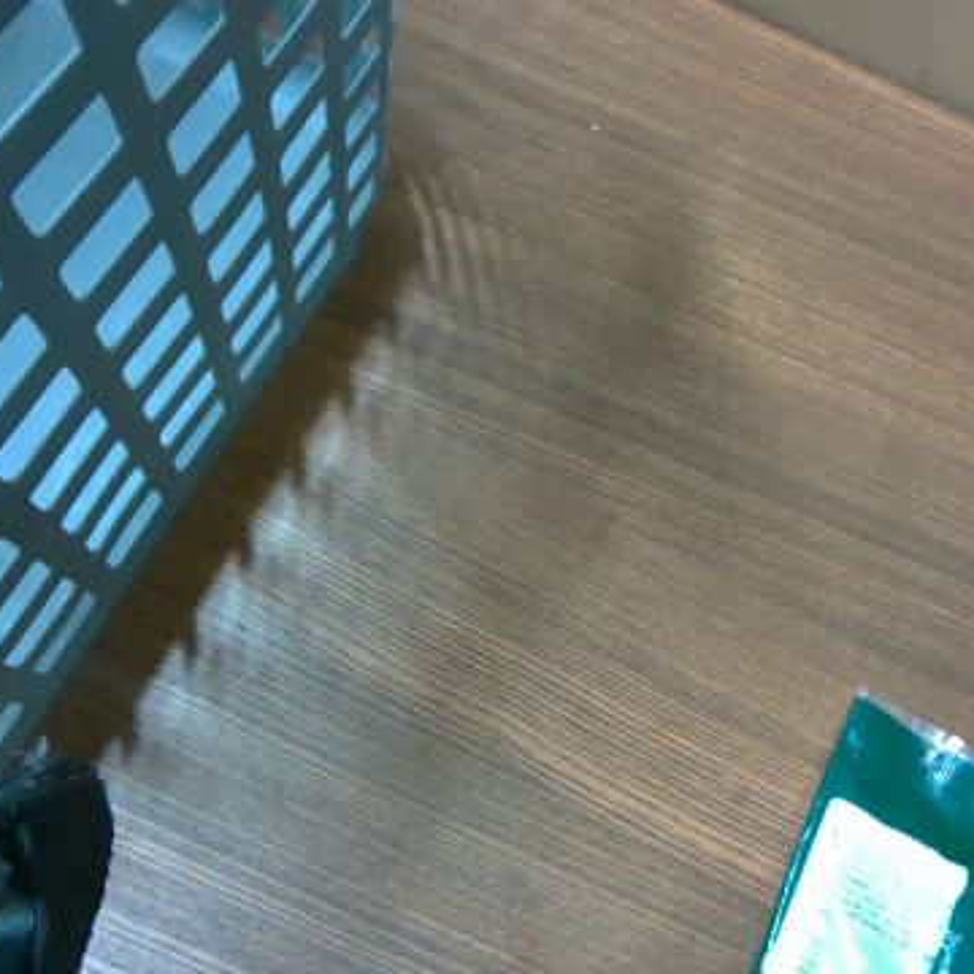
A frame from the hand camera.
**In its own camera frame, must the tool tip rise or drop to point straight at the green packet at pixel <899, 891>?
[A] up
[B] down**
B

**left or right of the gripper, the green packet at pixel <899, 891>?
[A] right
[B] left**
A

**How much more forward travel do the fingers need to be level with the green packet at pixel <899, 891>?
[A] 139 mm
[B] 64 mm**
A

